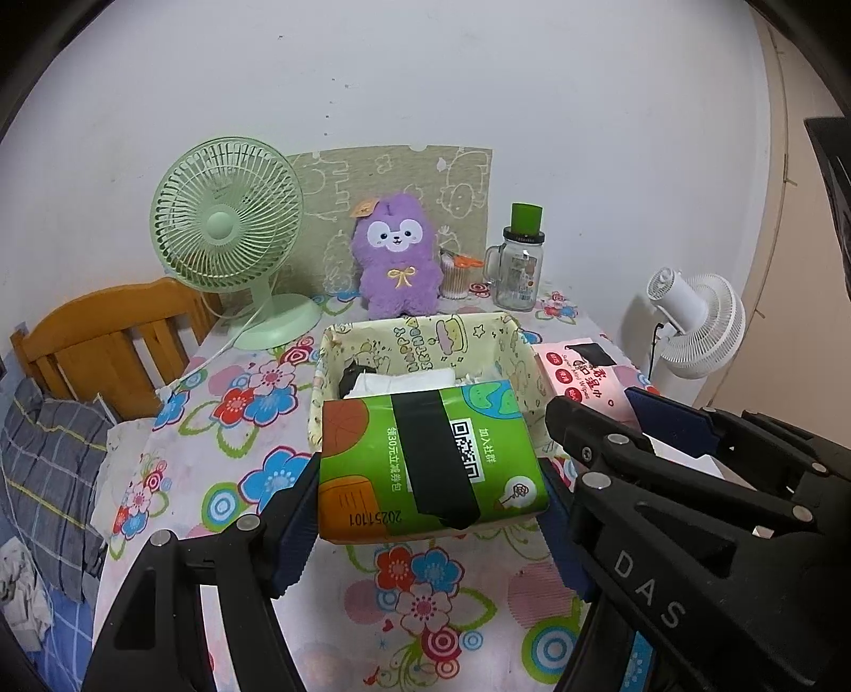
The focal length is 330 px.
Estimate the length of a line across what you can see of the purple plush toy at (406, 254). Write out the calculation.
True size ≈ 13.2 cm
Opposite edges: (357, 263), (435, 250)
Apparent size = √((435 - 357)² + (263 - 250)²) = 79 px
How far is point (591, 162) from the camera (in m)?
0.53
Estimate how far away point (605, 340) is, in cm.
49.2
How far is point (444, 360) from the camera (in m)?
0.36
